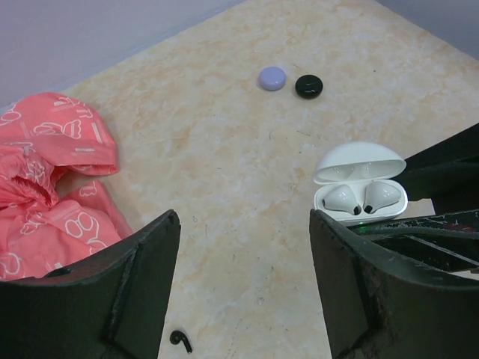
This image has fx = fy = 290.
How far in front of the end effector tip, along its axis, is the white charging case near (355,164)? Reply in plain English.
The along-axis distance from the fingertips to the white charging case near (355,164) works out to 2cm.

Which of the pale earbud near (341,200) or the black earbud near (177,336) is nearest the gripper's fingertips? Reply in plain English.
Of the pale earbud near (341,200) and the black earbud near (177,336), the fingers are closer to the pale earbud.

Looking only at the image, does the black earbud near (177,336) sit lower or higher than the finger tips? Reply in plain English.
In the image, the black earbud near (177,336) appears lower than the finger tips.

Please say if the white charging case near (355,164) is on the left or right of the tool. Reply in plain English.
In the photo, the white charging case near (355,164) is found to the right of the gripper.

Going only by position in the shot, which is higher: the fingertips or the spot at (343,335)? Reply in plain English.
The fingertips are higher in the shot.

